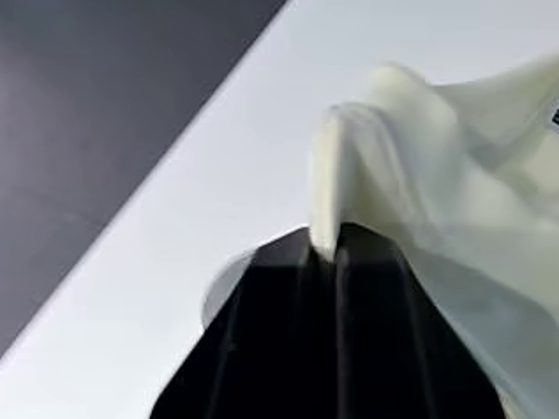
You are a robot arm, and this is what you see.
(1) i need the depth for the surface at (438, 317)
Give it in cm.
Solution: approximately 6.8 cm
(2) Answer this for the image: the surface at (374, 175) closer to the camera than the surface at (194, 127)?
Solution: yes
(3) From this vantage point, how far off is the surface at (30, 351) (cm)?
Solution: approximately 37.4 cm
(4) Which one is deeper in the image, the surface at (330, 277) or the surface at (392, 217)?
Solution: the surface at (392, 217)
